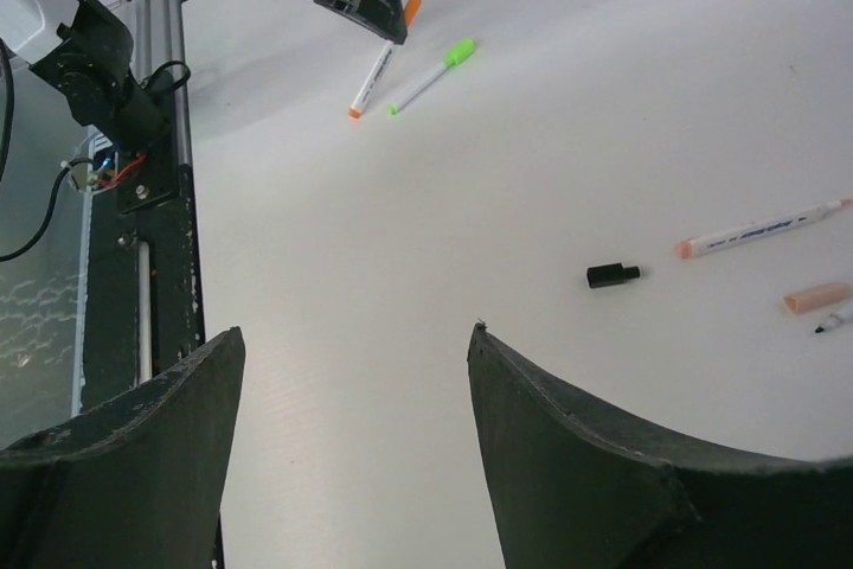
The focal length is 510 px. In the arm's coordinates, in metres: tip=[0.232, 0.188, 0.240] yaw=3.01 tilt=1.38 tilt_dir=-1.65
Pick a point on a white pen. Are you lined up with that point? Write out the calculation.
White pen: at (722, 240)
Going straight down, the gripper lands at: (448, 459)
Offset right in the picture ≈ 0.201 m
Offset up in the picture ≈ 0.134 m
Picture right, in the arm's axes = (cos(yaw), sin(yaw)) = (cos(3.01), sin(3.01)) = (-0.991, 0.131)
Picture up, in the arm's axes = (-sin(yaw), cos(yaw)) = (-0.131, -0.991)
Move = offset right × picture right + offset up × picture up = 0.201 × (-0.991, 0.131) + 0.134 × (-0.131, -0.991) = (-0.217, -0.106) m
Goal = tip + move = (0.232, 0.188) + (-0.217, -0.106) = (0.015, 0.082) m
Length of the move = √((-0.217)² + (-0.106)²) = 0.242 m
Lined up (within 0.02 m)? 0.242 ≥ 0.02, so no
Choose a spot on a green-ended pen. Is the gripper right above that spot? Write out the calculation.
Green-ended pen: at (460, 52)
Going straight down, the gripper lands at: (448, 459)
Offset right in the picture ≈ 0.044 m
Offset up in the picture ≈ 0.372 m
Picture right, in the arm's axes = (cos(yaw), sin(yaw)) = (cos(3.01), sin(3.01)) = (-0.991, 0.131)
Picture up, in the arm's axes = (-sin(yaw), cos(yaw)) = (-0.131, -0.991)
Move = offset right × picture right + offset up × picture up = 0.044 × (-0.991, 0.131) + 0.372 × (-0.131, -0.991) = (-0.092, -0.363) m
Goal = tip + move = (0.232, 0.188) + (-0.092, -0.363) = (0.140, -0.175) m
Length of the move = √((-0.092)² + (-0.363)²) = 0.374 m
Lined up (within 0.02 m)? 0.374 ≥ 0.02, so no
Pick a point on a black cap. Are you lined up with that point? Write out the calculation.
Black cap: at (607, 275)
Going straight down, the gripper lands at: (448, 459)
Offset right in the picture ≈ 0.123 m
Offset up in the picture ≈ 0.117 m
Picture right, in the arm's axes = (cos(yaw), sin(yaw)) = (cos(3.01), sin(3.01)) = (-0.991, 0.131)
Picture up, in the arm's axes = (-sin(yaw), cos(yaw)) = (-0.131, -0.991)
Move = offset right × picture right + offset up × picture up = 0.123 × (-0.991, 0.131) + 0.117 × (-0.131, -0.991) = (-0.137, -0.100) m
Goal = tip + move = (0.232, 0.188) + (-0.137, -0.100) = (0.095, 0.088) m
Length of the move = √((-0.137)² + (-0.100)²) = 0.170 m
Lined up (within 0.02 m)? 0.170 ≥ 0.02, so no
